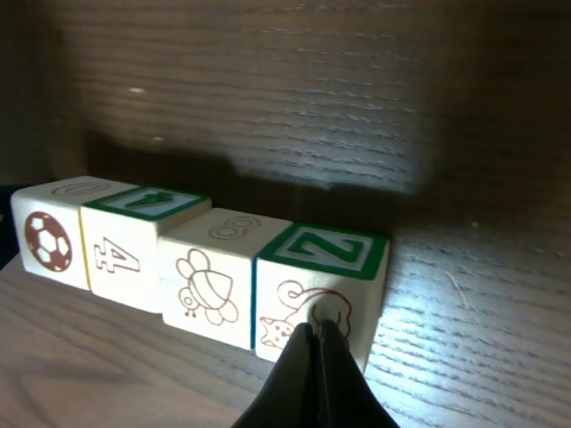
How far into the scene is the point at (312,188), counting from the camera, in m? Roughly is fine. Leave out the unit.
0.12
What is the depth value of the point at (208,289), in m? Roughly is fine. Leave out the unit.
0.11
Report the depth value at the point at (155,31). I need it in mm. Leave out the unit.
126
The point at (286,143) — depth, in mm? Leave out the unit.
118
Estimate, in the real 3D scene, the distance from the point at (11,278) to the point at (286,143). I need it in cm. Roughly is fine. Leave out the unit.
17
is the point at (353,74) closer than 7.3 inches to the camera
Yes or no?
Yes.
